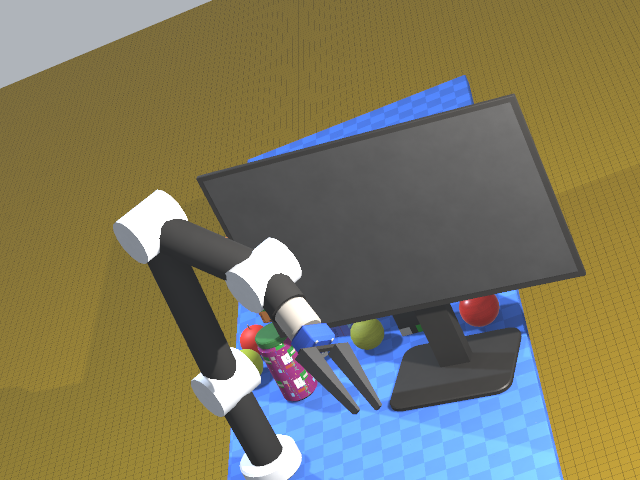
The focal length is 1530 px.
The monitor located at <412, 234> or point <548, 135>: which one is farther away from the camera? point <548, 135>
Estimate the camera's range to the jar located at <284, 364>. Report lengths in feet. Just the number. 8.8
What's the depth of point <290, 68> in this frame? Report lengths in feet. Just the number. 20.2
From point <441, 305>, how far is the monitor located at <412, 234>? Report lengths in feet. Just the number. 0.5
What distance is there between point <548, 135> and the jar located at <284, 364>? Report lengths in feet. Just the number. 7.7
Point <437, 304> — depth? Report lengths in feet. Just the number. 8.3
